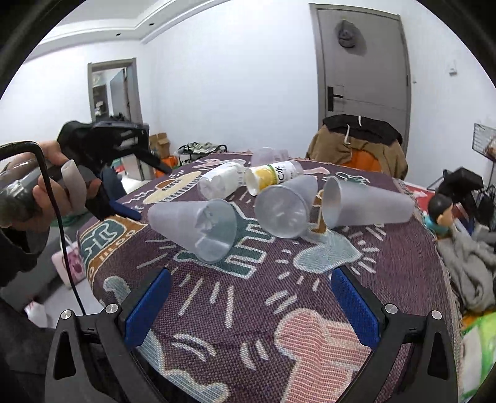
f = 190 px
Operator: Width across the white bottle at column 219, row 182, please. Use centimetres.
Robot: The real width of the white bottle at column 219, row 182 is roughly 6.7cm.
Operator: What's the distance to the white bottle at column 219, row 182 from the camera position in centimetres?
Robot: In camera coordinates, the white bottle at column 219, row 182 has a depth of 39.2cm.
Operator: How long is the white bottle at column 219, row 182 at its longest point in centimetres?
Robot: The true length of the white bottle at column 219, row 182, not its pixel size, is 12.0cm.
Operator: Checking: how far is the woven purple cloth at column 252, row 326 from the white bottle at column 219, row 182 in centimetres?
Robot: A string stretched from the woven purple cloth at column 252, row 326 to the white bottle at column 219, row 182 would measure 29.0cm.
